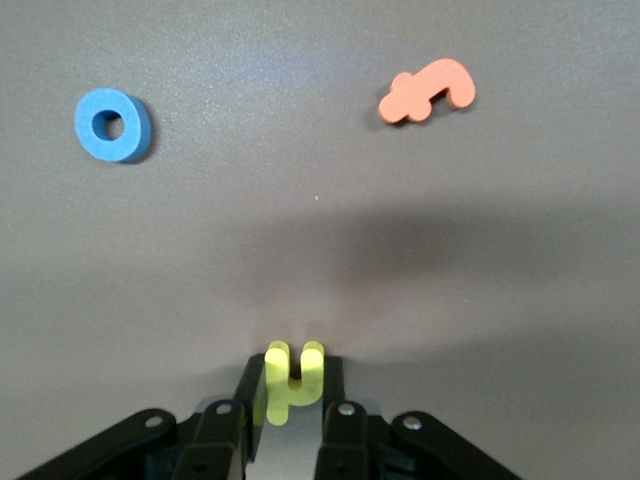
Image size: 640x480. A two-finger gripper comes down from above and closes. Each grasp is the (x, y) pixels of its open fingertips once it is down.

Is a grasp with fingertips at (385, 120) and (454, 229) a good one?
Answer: No

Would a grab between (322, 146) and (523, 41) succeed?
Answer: Yes

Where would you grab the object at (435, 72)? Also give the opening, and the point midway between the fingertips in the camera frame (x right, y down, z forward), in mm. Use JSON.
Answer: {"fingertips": [[408, 36], [432, 151]], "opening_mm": 39, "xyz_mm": [34, -50, 133]}

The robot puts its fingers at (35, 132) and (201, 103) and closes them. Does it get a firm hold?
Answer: Yes

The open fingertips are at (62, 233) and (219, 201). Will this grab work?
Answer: No

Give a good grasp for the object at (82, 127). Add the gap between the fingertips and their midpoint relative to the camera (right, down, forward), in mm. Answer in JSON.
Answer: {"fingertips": [[59, 123], [178, 130]], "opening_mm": 46, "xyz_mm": [-75, -42, 141]}

